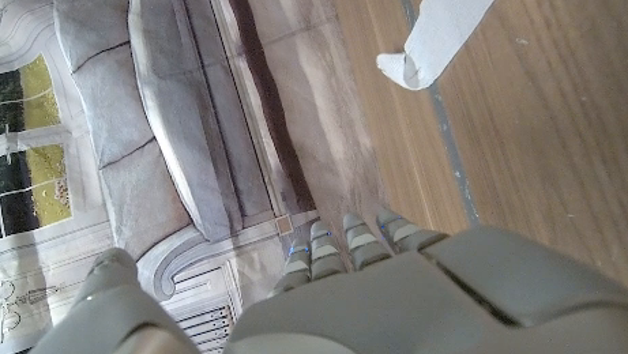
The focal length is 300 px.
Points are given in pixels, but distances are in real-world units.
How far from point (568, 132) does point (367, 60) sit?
0.336 metres

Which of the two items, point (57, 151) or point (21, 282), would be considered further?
point (57, 151)

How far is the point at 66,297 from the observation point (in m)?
0.492

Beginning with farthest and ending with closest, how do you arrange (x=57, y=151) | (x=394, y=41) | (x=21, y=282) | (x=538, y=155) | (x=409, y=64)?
(x=57, y=151), (x=21, y=282), (x=394, y=41), (x=409, y=64), (x=538, y=155)

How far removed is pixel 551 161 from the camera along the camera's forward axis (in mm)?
171

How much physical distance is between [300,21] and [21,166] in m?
0.594

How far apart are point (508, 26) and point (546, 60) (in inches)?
1.20

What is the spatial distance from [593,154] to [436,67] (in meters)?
0.136

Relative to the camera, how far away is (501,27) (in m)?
0.185

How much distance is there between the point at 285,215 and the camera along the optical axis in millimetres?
496

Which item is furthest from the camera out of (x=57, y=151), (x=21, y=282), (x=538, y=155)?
(x=57, y=151)

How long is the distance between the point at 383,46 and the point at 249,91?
0.855ft

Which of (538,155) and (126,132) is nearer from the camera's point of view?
(538,155)

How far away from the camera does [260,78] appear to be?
0.561 metres

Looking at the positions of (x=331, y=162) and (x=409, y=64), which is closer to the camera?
(x=409, y=64)

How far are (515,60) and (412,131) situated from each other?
17.1 cm

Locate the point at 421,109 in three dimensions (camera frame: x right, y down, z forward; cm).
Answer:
(10.0, -5.8, 31.2)

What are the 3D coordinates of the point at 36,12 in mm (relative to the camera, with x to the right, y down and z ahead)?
(-592, -321, 600)

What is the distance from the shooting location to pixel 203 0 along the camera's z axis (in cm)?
59.8

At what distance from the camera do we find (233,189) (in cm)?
49.8

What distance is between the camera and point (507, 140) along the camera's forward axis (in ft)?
0.659

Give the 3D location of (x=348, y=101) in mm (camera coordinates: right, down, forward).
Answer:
(55, -120, 558)

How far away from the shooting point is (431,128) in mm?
302
